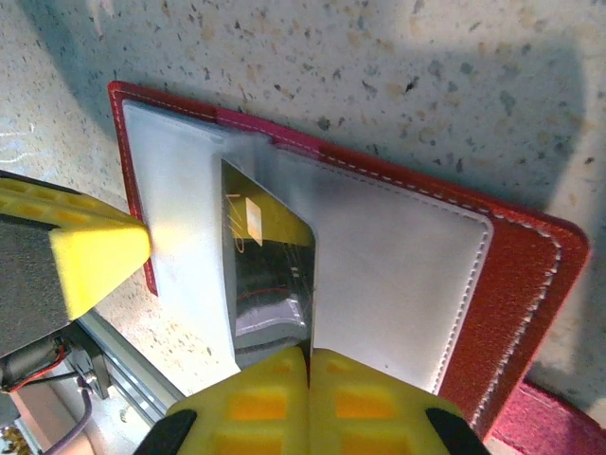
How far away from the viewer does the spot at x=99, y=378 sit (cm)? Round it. Looks like 35 cm.
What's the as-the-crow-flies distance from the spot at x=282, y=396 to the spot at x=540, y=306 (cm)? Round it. My estimate is 5 cm.
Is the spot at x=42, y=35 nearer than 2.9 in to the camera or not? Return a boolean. false
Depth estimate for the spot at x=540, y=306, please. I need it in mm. The camera is 72 mm from the spot at x=540, y=306.
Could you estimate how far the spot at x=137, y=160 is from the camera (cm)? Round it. 14 cm from the camera.
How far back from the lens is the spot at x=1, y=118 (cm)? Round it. 27 cm.
